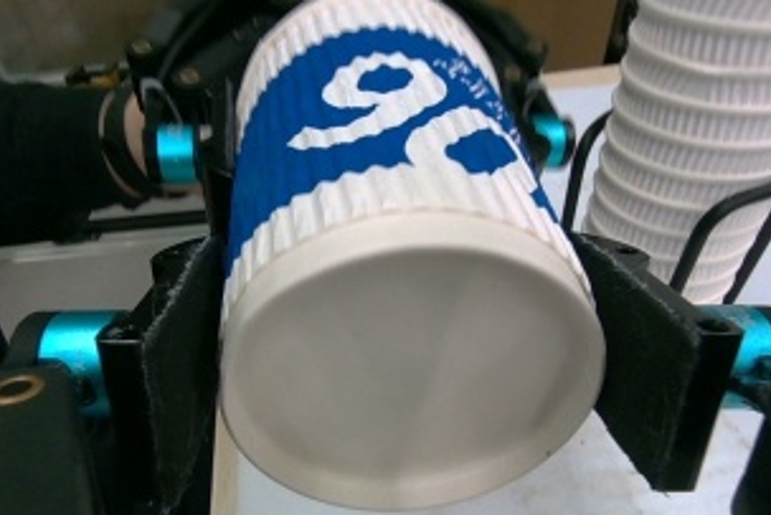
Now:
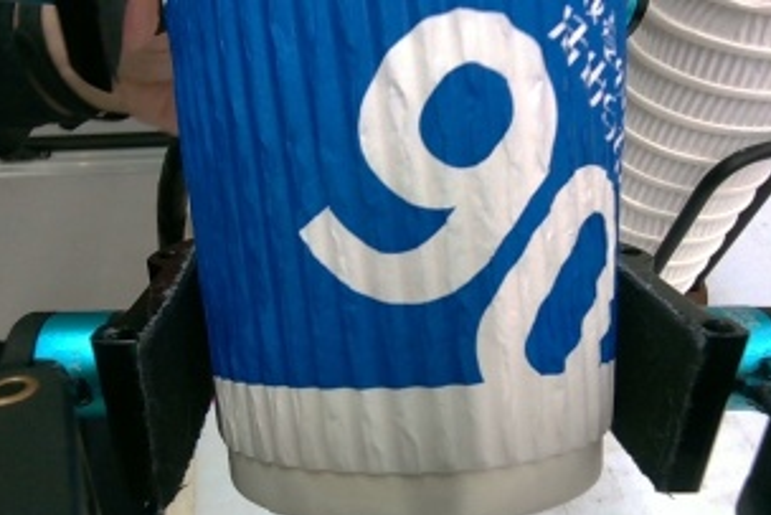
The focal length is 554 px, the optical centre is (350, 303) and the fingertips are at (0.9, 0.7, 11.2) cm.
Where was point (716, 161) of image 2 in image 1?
[708, 207]
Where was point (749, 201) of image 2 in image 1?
[752, 243]
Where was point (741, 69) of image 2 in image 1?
[718, 125]
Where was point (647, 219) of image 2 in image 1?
[654, 264]
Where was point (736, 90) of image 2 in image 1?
[716, 143]
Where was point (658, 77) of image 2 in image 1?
[644, 136]
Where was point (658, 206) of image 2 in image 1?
[660, 252]
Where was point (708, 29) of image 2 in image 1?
[682, 93]
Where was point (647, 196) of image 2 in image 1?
[650, 243]
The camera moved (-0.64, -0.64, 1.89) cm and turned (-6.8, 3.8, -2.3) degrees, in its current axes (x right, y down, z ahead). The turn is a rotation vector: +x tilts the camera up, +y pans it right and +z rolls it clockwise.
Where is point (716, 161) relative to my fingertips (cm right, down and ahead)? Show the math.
In image 1: (708, 207)
Lens distortion: small
With the camera's turn undone = (708, 207) rotated by (6.8, -3.8, 2.3) degrees = (671, 157)
Parallax in x = 671 − 716 = -45 px
Pixels from centre = 671 − 350 = 321 px
Depth = (focal length × move right − pixels from centre × move ahead) / parallax = (554 × (-0.64) − 321 × 1.89) / (-45) = (-354.56 − 606.69) / (-45) = -961.25 / (-45) = 21.4 cm
Right of the camera ≈ 14.3 cm
Down from the camera ≈ -5.6 cm
Offset = (right, down, depth) − fingertips = (14.3, -5.6, 21.4) − (0.9, 0.7, 11.2) = (13.4, -6.3, 10.2) cm
Between the fingers? no
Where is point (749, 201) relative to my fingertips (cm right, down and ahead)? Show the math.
In image 1: (752, 243)
Lens distortion: small
With the camera's turn undone = (752, 243) rotated by (6.8, -3.8, 2.3) degrees = (708, 195)
Parallax in x = 708 − 749 = -41 px
Pixels from centre = 708 − 350 = 358 px
Depth = (focal length × move right − pixels from centre × move ahead) / parallax = (554 × (-0.64) − 358 × 1.89) / (-41) = (-354.56 − 676.62) / (-41) = -1031.18 / (-41) = 25.2 cm
Right of the camera ≈ 18.4 cm
Down from the camera ≈ -4.7 cm
Offset = (right, down, depth) − fingertips = (18.4, -4.7, 25.2) − (0.9, 0.7, 11.2) = (17.5, -5.4, 14.0) cm
Between the fingers? no
